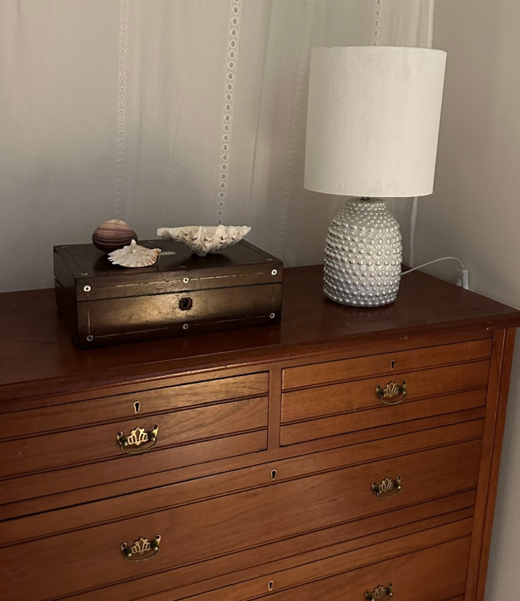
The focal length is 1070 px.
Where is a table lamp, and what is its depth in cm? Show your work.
Pixel: (371, 156)
Opposite edges: (356, 306), (381, 46)
Size in the image = sqrt((381 - 356)**2 + (306 - 46)**2) = 261 px
Actual size ~ 42.9 cm
Distance = focal length * actual size / size in the image = 1070 * 42.9 / 261 = 175.9 cm
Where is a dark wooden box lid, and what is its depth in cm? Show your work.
Pixel: (164, 273)
Opposite edges: (54, 273), (281, 266)
Size in the image = sqrt((281 - 54)**2 + (273 - 266)**2) = 227 px
Actual size ~ 35.9 cm
Distance = focal length * actual size / size in the image = 1070 * 35.9 / 227 = 169.2 cm
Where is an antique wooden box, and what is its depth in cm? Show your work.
Pixel: (164, 292)
Opposite edges: (56, 297), (280, 287)
Size in the image = sqrt((280 - 56)**2 + (297 - 287)**2) = 224 px
Actual size ~ 35.2 cm
Distance = focal length * actual size / size in the image = 1070 * 35.2 / 224 = 168.1 cm
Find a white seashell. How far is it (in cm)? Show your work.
Pixel: (205, 236)
Opposite edges: (159, 236), (249, 230)
Size in the image = sqrt((249 - 159)**2 + (236 - 230)**2) = 90 px
Actual size ~ 14.8 cm
Distance = focal length * actual size / size in the image = 1070 * 14.8 / 90 = 176.0 cm
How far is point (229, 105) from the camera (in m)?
1.996
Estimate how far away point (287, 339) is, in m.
1.693
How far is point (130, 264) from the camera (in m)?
1.674
